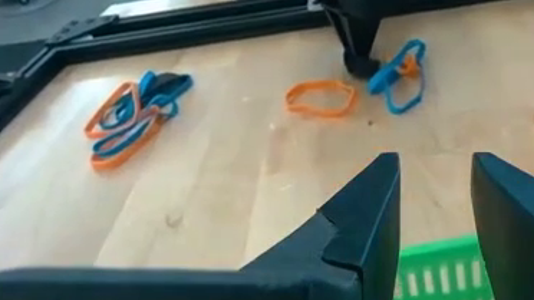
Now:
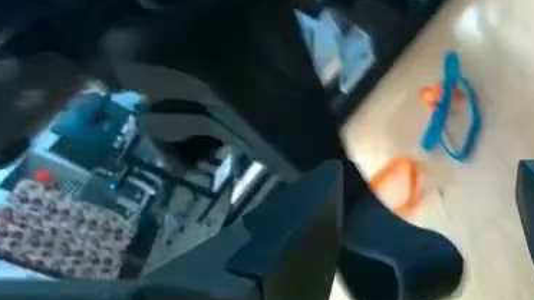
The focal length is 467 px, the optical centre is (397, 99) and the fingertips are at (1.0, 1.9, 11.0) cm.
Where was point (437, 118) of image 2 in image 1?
[388, 77]
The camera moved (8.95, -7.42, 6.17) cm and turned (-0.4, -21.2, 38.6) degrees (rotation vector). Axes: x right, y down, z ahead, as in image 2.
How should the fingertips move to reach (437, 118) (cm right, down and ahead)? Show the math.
Match in image 1: (388, 77)
Lens distortion: small
Without the rotation = (388, 77) rotated by (0.4, 21.2, -38.6) degrees = (540, 25)
Disparity in x = 540 − 437 = 103 px
Pixels from centre = 540 − 397 = 143 px
Depth = (focal length × move right − pixels from centre × move ahead) / disparity = (467 × 8.95 − 143 × 6.17) / 103 = (4179.65 − 882.31) / 103 = 3297.34 / 103 = 32.0 cm
Right of the camera = (x − centre x) × depth / focal length = (437 − 397) × 32.0 / 467 = 2.7 cm
Down from the camera = (y − centre y) × depth / focal length = (118 − 99) × 32.0 / 467 = 1.3 cm
From the fingertips = (right, down, depth) − fingertips = (2.7, 1.3, 32.0) − (1.0, 1.9, 11.0) = (1.7, -0.6, 21.0) cm
Is that point where the fingertips would close? no
